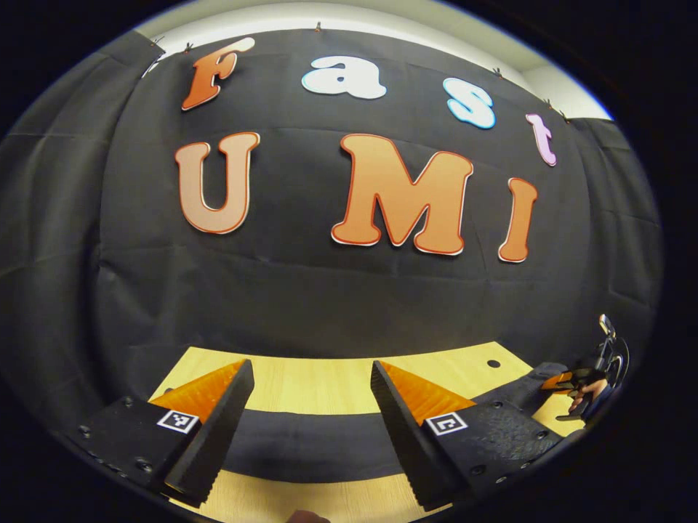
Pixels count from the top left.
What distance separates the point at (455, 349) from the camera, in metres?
0.783 metres.
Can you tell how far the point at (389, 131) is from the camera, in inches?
21.0 inches.
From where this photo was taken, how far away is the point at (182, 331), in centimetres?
61.3 centimetres.
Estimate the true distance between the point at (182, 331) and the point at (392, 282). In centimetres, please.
71.5 centimetres.
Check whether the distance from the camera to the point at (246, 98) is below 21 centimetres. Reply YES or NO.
NO.
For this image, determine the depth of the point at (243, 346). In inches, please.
25.8 inches.
